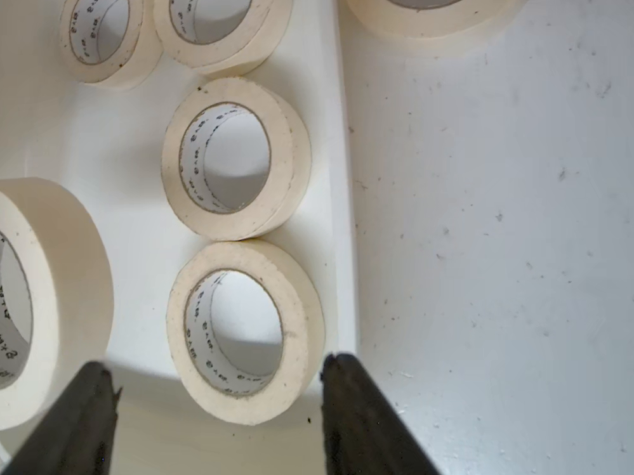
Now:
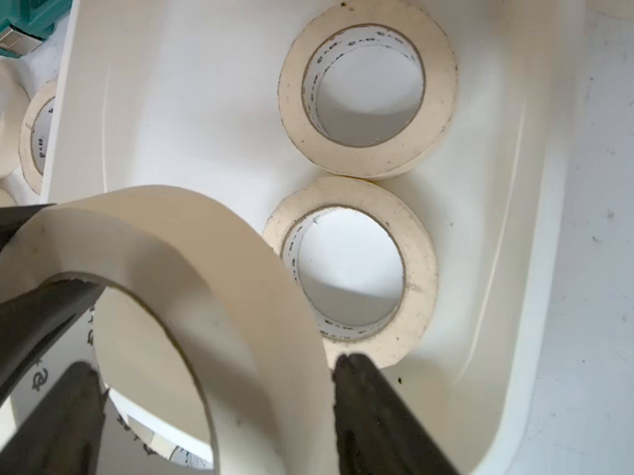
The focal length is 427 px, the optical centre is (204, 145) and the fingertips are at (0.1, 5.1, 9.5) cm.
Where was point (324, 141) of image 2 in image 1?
[203, 212]
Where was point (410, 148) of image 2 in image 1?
[268, 207]
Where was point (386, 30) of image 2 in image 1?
[235, 105]
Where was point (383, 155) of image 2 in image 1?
[248, 217]
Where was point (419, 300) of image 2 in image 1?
[295, 345]
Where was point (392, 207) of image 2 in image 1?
[263, 263]
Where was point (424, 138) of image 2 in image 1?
[277, 196]
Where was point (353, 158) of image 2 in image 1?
[227, 224]
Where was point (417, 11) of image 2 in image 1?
[255, 85]
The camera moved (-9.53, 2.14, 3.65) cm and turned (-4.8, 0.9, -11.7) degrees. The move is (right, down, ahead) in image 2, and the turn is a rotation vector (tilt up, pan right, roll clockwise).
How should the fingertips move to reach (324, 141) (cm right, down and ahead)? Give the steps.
Same point in image 1: (203, 212)
Lens distortion: small
Without the rotation = (203, 212) rotated by (4.8, -0.9, 11.7) degrees = (187, 174)
Disparity in x = 187 - 324 = -137 px
Pixels from centre = 187 - 204 = -17 px
Depth = (focal length · move right - pixels from centre · move ahead) / disparity = (427 · (-9.53) - (-17) · 3.65) / (-137) = (-4069.31 - (-62.05)) / (-137) = -4007.26 / (-137) = 29.3 cm
Right of the camera = (x - centre x) · depth / focal length = (324 - 204) · 29.3 / 427 = 8.2 cm
Down from the camera = (y - centre y) · depth / focal length = (141 - 145) · 29.3 / 427 = -0.3 cm
From the fingertips = (right, down, depth) - fingertips = (8.2, -0.3, 29.3) - (0.1, 5.1, 9.5) = (8.1, -5.4, 19.8) cm
Is that point where the fingertips would close? no
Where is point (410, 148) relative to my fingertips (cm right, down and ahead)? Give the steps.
Same point in image 1: (268, 207)
Lens distortion: small
Without the rotation = (268, 207) rotated by (4.8, -0.9, 11.7) degrees = (250, 182)
Disparity in x = 250 - 410 = -160 px
Pixels from centre = 250 - 204 = 46 px
Depth = (focal length · move right - pixels from centre · move ahead) / disparity = (427 · (-9.53) - 46 · 3.65) / (-160) = (-4069.31 - 167.9) / (-160) = -4237.21 / (-160) = 26.5 cm
Right of the camera = (x - centre x) · depth / focal length = (410 - 204) · 26.5 / 427 = 12.8 cm
Down from the camera = (y - centre y) · depth / focal length = (148 - 145) · 26.5 / 427 = 0.2 cm
From the fingertips = (right, down, depth) - fingertips = (12.8, 0.2, 26.5) - (0.1, 5.1, 9.5) = (12.7, -4.9, 17.0) cm
Is that point where the fingertips would close? no
